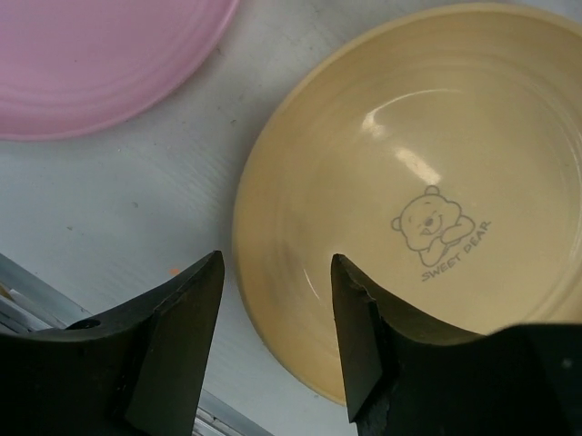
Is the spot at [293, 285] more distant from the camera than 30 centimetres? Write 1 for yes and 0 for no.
0

